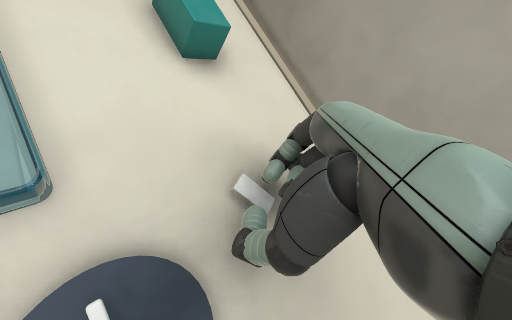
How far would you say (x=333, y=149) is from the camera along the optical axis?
4.23 inches

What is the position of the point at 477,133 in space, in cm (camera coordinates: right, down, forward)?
(141.0, -16.9, 132.3)

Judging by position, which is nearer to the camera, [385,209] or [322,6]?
[385,209]

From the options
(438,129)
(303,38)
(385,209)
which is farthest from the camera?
(303,38)

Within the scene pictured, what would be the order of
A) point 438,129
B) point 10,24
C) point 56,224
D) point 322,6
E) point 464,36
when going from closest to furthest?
point 56,224 < point 10,24 < point 464,36 < point 438,129 < point 322,6

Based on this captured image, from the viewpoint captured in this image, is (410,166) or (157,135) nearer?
(410,166)

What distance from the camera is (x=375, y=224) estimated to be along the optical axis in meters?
0.071

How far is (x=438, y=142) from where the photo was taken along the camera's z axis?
2.59 inches

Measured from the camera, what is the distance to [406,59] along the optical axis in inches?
57.58

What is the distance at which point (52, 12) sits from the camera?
190 mm

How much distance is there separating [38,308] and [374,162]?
0.165 metres

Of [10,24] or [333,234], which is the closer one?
[333,234]

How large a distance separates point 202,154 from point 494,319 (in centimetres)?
19.6

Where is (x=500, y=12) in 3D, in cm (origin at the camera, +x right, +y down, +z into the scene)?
(133.3, -80.4, 113.3)

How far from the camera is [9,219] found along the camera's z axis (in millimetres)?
119

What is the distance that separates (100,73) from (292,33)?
219.0cm

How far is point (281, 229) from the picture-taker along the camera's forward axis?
10.6cm

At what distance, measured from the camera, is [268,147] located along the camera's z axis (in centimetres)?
26.0

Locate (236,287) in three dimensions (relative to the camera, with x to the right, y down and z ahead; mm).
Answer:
(-16, 102, 167)

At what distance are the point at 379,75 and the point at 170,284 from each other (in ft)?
6.314

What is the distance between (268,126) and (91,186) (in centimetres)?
19.7

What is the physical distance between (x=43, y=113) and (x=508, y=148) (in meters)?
2.003

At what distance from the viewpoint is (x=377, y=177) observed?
72 mm
